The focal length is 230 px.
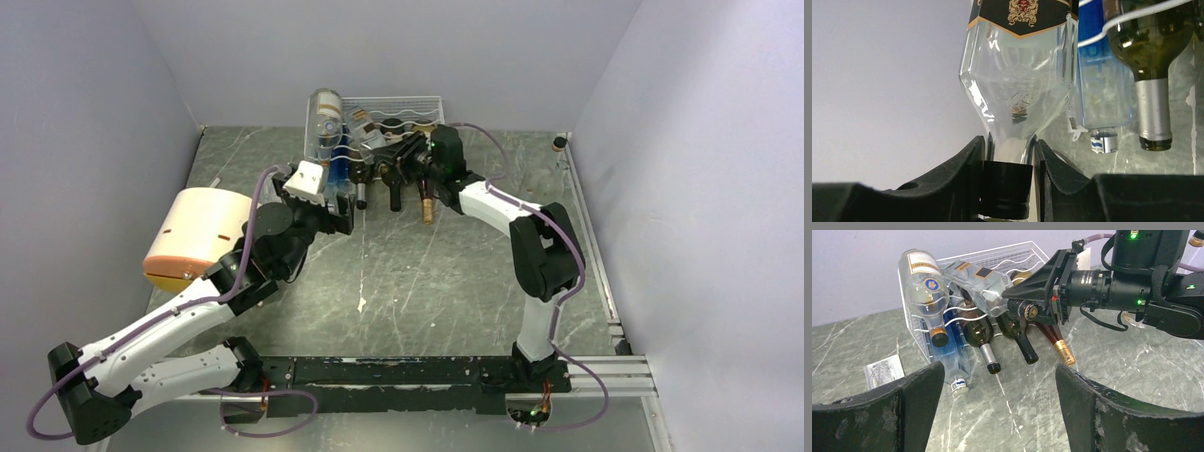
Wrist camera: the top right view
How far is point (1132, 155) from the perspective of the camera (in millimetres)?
317

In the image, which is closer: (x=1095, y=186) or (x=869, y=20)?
(x=1095, y=186)

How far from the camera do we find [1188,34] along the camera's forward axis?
0.190 m

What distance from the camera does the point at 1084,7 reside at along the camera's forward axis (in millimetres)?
244

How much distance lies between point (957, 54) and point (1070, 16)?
0.598 m

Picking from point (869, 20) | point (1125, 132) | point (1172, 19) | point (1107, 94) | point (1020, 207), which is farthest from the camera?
point (869, 20)

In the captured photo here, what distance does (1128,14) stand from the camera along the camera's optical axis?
148mm

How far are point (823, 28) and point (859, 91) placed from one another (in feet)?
0.574

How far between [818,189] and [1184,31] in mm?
247

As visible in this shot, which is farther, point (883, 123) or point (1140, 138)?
point (883, 123)

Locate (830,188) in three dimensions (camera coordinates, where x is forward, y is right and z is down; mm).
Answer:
(34, -25, 11)

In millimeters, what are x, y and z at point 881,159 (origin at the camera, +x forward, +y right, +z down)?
(663, -351, 135)

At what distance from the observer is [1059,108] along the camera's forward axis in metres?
0.129

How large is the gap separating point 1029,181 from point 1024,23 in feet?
0.278

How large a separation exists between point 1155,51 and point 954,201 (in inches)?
8.26

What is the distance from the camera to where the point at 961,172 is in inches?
3.49

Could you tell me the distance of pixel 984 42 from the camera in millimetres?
126

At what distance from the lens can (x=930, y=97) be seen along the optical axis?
26.74 inches

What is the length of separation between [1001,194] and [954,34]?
64.0 cm

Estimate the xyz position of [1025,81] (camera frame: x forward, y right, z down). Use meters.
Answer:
(0.122, 0.009, -0.015)

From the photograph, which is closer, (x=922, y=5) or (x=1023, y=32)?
(x=1023, y=32)

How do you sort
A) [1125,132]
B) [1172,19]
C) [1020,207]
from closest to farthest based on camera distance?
[1020,207], [1172,19], [1125,132]

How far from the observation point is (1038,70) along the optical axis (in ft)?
0.401
